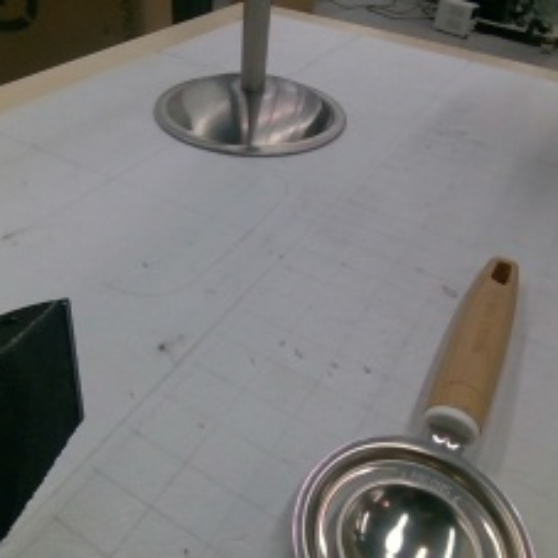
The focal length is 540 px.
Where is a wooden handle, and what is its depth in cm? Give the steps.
Position in the image: (465, 369)
Endpoints: (448, 340), (502, 358)
Apparent span = sqrt((502 - 448)**2 + (358 - 340)**2) = 57 px
Physical span ~ 2.2 cm
Distance = focal length * physical span / apparent span = 540 * 2.2 / 57 = 20.8 cm
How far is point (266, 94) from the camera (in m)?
0.428
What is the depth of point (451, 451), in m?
0.191
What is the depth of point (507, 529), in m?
0.172
